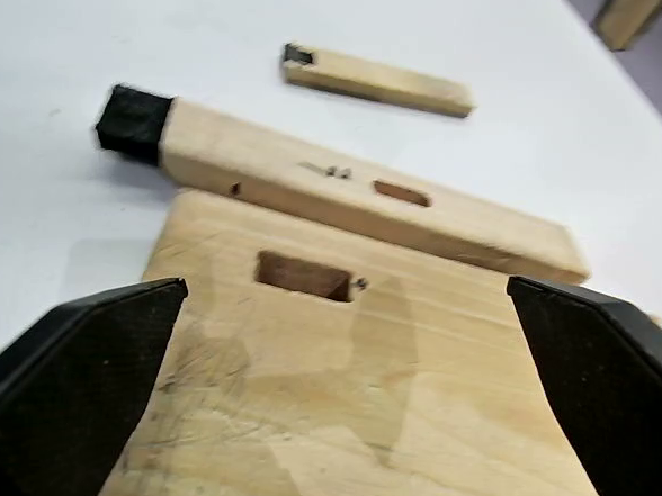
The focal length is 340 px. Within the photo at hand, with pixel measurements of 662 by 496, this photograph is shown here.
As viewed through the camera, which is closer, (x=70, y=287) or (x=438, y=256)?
(x=70, y=287)

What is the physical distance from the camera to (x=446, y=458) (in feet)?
0.361

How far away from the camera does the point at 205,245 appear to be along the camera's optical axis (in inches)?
5.22

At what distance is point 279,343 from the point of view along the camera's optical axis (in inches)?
4.56

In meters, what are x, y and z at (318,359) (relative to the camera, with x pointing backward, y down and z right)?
(-0.117, 0.039, -0.004)

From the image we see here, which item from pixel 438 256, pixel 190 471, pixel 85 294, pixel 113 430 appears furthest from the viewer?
pixel 438 256

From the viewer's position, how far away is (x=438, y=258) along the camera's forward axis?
16.0 cm

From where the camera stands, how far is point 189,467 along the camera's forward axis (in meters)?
0.092

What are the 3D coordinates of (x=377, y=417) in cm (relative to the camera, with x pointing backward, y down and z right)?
(-11.2, 5.8, 1.6)

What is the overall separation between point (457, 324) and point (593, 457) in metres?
0.078

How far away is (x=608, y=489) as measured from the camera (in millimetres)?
59

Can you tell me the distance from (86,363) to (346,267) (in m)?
0.095

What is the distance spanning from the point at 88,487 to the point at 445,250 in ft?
0.484

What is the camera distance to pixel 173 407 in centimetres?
9.9

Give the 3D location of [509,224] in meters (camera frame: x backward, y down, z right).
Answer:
(-0.169, -0.012, 0.089)

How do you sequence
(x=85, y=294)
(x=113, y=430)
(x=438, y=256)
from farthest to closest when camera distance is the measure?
(x=438, y=256) → (x=85, y=294) → (x=113, y=430)

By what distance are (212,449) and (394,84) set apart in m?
0.220

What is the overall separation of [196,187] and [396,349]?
10.7cm

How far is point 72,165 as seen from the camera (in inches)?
5.75

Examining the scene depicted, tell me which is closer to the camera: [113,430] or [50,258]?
[113,430]

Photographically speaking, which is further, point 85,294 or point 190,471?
point 85,294

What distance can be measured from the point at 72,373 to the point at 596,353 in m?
0.097

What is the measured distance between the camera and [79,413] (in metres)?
0.063
